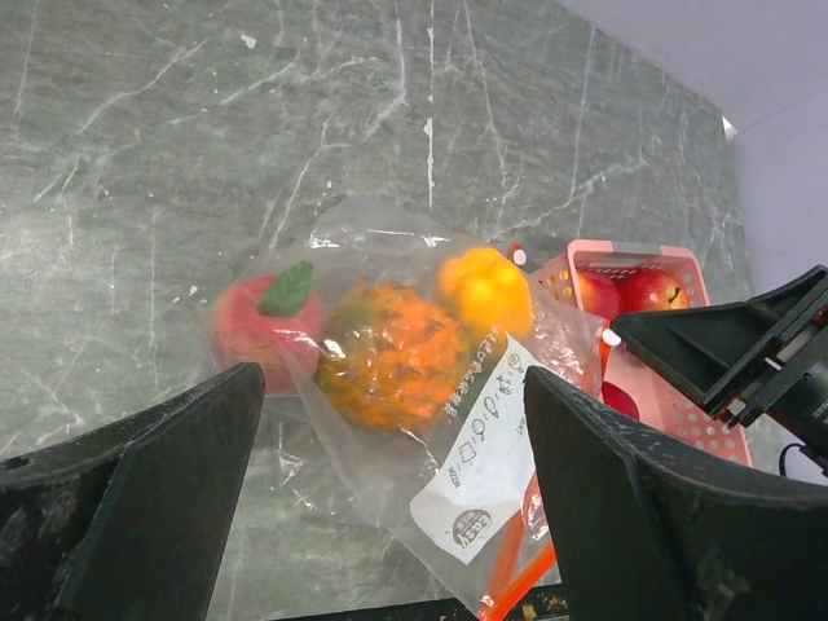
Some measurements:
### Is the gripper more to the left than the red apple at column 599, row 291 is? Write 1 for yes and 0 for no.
1

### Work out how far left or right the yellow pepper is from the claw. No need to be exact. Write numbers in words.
Two inches to the right.

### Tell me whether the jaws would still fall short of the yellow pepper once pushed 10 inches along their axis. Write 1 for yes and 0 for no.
0

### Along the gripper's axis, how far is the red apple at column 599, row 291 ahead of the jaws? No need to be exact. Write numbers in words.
Nine inches.

